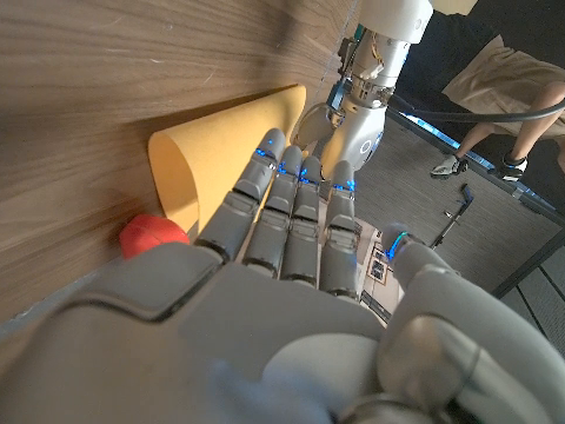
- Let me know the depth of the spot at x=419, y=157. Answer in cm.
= 170.9
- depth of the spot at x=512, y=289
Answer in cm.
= 178.8
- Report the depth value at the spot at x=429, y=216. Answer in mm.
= 1802
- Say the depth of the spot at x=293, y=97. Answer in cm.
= 42.1
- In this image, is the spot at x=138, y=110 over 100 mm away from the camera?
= yes
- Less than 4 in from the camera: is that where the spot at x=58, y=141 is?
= no
